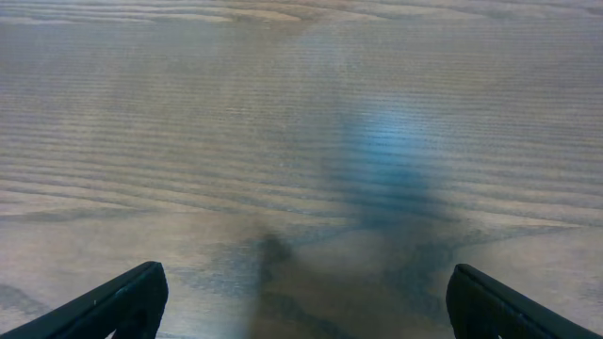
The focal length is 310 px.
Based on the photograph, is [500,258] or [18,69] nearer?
[500,258]

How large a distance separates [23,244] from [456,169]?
0.277 meters

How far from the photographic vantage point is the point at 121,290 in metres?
0.074

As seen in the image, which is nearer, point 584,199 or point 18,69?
point 584,199

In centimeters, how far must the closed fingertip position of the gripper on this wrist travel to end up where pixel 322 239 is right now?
8.5

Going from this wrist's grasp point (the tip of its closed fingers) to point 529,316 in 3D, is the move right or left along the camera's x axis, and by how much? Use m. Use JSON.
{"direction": "right", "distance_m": 0.047}

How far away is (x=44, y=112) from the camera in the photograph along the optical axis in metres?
0.239

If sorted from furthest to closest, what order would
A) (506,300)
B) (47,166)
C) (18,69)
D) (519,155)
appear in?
(18,69) > (47,166) > (519,155) > (506,300)

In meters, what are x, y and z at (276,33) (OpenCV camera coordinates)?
(-0.024, -0.117, 0.262)

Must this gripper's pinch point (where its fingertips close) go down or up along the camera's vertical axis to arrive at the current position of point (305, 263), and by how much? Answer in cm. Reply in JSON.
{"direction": "down", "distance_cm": 1.9}

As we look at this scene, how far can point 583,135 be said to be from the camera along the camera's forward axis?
19.8 centimetres

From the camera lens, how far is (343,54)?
246 millimetres

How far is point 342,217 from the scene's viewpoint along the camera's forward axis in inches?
7.24

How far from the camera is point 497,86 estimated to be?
0.221 metres

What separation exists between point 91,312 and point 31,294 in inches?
6.45

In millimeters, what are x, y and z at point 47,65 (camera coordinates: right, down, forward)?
(-223, -91, 263)

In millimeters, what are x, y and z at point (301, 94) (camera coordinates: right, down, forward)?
(-2, -56, 229)

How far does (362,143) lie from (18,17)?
35.6cm

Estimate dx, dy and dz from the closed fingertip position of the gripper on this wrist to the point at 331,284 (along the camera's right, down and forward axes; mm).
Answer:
(16, 29, 72)

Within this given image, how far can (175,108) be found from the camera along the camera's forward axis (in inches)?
9.11

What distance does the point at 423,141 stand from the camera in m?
0.204

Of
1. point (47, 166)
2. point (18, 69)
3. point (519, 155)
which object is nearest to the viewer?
point (519, 155)

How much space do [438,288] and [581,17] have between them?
25.6 centimetres

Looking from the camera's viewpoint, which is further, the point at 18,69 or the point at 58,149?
the point at 18,69

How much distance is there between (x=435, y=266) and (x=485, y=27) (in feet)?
0.666

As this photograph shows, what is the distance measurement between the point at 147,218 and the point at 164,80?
0.384ft

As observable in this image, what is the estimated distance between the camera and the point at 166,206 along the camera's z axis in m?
0.195
